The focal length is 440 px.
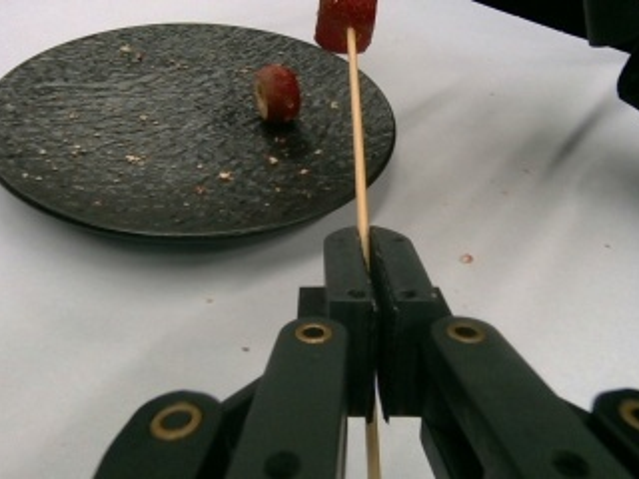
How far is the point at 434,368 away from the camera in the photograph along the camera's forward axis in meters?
0.07

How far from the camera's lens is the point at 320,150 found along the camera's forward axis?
230mm

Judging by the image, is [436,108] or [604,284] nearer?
[604,284]

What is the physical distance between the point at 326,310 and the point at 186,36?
27.6 cm

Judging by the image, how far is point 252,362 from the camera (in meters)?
0.16

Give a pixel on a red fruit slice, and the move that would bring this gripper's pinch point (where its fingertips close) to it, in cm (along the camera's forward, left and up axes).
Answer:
(346, 22), offset (4.6, 0.0, 8.8)

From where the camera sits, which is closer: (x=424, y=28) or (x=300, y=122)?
(x=300, y=122)

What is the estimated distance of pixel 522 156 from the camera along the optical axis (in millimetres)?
275

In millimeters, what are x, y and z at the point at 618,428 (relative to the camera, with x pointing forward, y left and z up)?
(54, -38, -24)

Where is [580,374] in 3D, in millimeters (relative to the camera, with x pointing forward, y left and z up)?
(169, -102, -53)

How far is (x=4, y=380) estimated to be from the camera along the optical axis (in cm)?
14.2

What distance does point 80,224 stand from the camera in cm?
16.2

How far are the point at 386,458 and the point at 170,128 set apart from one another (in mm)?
192

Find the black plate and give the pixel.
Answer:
(46, 150)

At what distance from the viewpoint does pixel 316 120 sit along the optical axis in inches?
9.93

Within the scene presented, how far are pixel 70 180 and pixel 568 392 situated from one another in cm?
21.9

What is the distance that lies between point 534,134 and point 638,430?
28.2 centimetres

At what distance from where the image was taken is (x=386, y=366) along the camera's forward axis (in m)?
0.08

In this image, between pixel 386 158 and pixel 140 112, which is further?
pixel 140 112

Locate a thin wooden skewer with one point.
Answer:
(358, 150)
